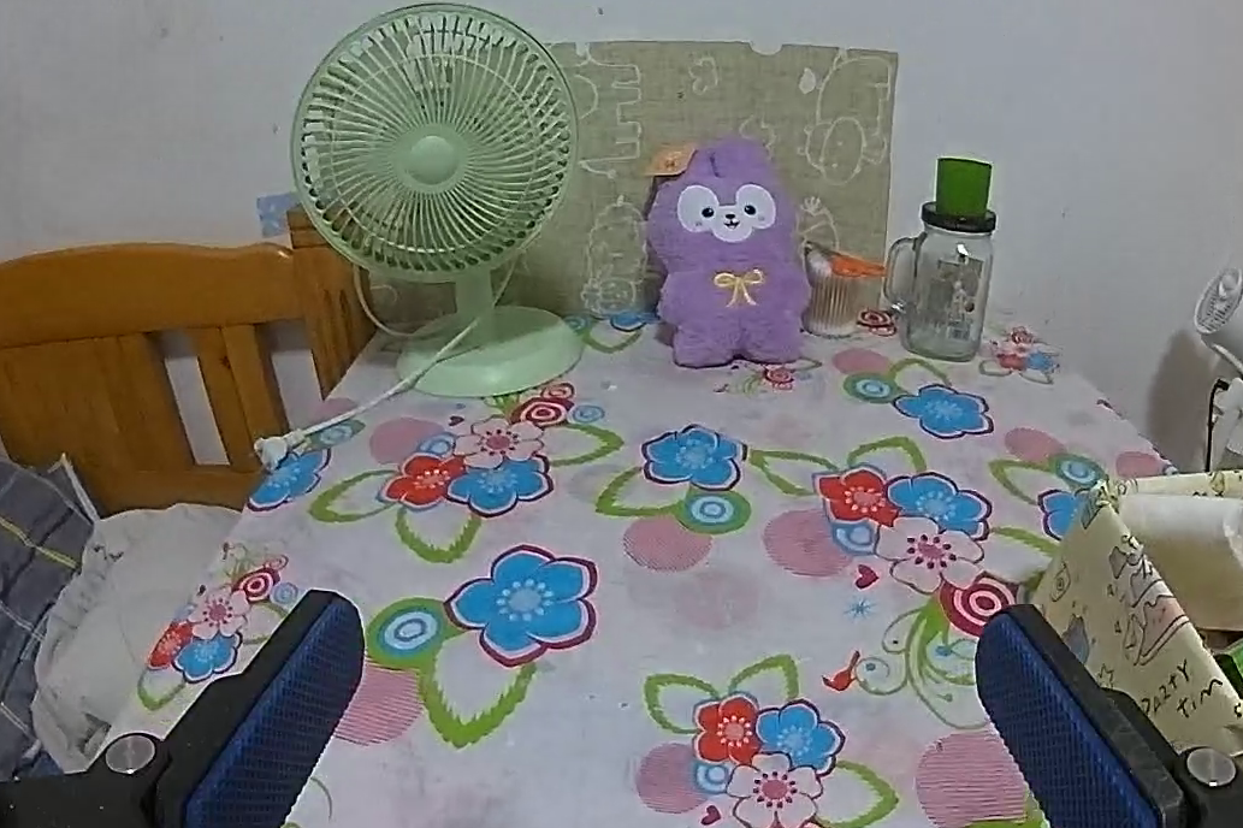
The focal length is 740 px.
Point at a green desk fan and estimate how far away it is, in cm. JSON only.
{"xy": [432, 140], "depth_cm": 48.4}
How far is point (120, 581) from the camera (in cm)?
49.6
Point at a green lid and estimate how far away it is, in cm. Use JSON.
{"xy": [960, 177], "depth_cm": 61.9}
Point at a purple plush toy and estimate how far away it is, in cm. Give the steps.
Position in the image: (720, 232)
Opposite edges: (662, 264), (795, 244)
Apparent size = sqrt((795 - 662)^2 + (264 - 244)^2) = 134 px
Physical size: about 12.6 cm
Depth = focal length * physical size / apparent size = 740 * 12.6 / 134 = 69.6 cm
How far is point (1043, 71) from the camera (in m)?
0.70
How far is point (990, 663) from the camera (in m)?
0.11
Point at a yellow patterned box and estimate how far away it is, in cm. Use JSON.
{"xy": [1108, 601], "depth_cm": 28.6}
